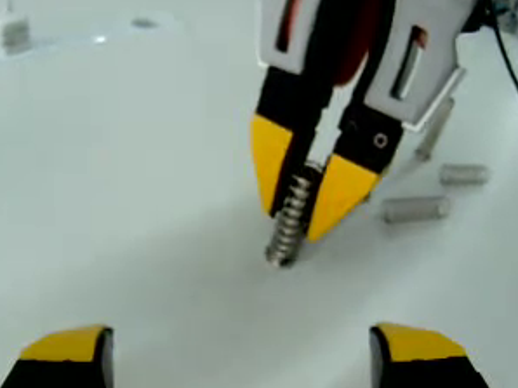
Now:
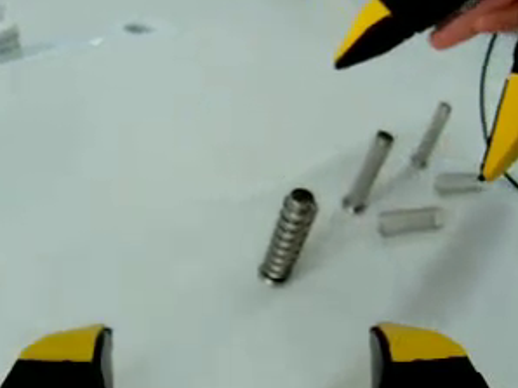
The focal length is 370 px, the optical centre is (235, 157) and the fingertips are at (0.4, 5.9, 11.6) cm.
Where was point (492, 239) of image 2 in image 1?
[495, 229]
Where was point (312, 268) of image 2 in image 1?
[316, 260]
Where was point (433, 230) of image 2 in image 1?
[437, 219]
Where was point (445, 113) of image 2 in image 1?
[449, 108]
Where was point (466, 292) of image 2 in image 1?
[470, 284]
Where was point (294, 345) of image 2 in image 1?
[298, 334]
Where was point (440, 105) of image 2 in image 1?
[445, 99]
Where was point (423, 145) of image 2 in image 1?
[426, 138]
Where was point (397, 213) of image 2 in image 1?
[401, 201]
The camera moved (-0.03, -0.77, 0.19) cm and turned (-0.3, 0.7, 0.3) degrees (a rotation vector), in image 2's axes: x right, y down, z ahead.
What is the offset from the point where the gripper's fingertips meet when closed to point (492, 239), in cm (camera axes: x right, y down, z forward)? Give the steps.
Match in image 1: (495, 229)
Lens distortion: too large to triangulate
Estimated depth: about 22.2 cm
Right of the camera: about 19.2 cm
Down from the camera: about 6.1 cm
Offset = (right, down, depth) - fingertips = (19.2, 6.1, 22.2) - (0.4, 5.9, 11.6) = (18.8, 0.2, 10.6) cm
Would the fingertips close on that exact spot? no
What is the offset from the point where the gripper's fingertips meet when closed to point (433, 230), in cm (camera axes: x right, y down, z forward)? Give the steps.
Match in image 1: (437, 219)
Lens distortion: too large to triangulate
Estimated depth: about 22.4 cm
Right of the camera: about 13.6 cm
Down from the camera: about 5.0 cm
Offset = (right, down, depth) - fingertips = (13.6, 5.0, 22.4) - (0.4, 5.9, 11.6) = (13.2, -0.9, 10.8) cm
Would the fingertips close on that exact spot? no
